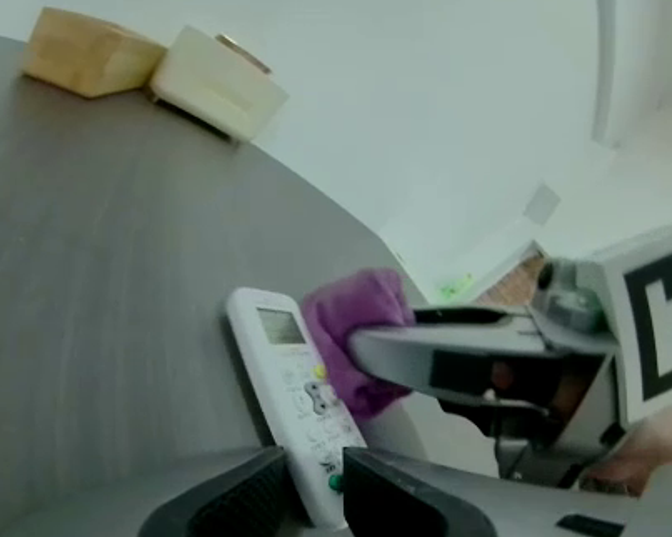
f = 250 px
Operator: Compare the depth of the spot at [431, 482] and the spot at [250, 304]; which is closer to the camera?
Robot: spot at [431, 482]
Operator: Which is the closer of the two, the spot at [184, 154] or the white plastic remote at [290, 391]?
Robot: white plastic remote at [290, 391]
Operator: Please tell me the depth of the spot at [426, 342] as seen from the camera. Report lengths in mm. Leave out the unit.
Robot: 111
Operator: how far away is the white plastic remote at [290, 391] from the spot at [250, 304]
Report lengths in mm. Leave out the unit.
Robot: 50
